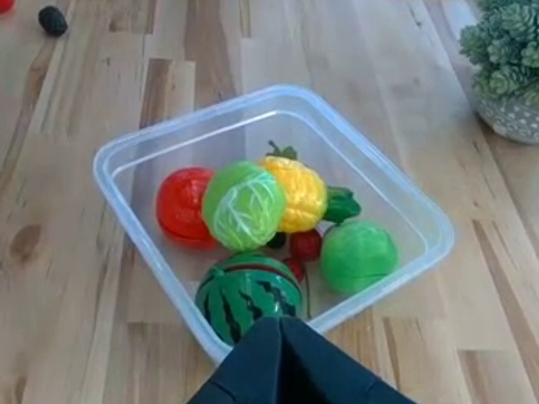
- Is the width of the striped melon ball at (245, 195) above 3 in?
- No.
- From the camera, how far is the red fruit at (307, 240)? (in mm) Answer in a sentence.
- The distance between the lens and the red fruit at (307, 240) is 360 mm.
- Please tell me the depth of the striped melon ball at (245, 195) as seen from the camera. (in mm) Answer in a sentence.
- The distance from the camera to the striped melon ball at (245, 195) is 284 mm.
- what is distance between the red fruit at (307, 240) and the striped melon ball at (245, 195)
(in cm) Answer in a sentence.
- Measured in 3D, the distance from the red fruit at (307, 240) to the striped melon ball at (245, 195) is 9.2 cm.
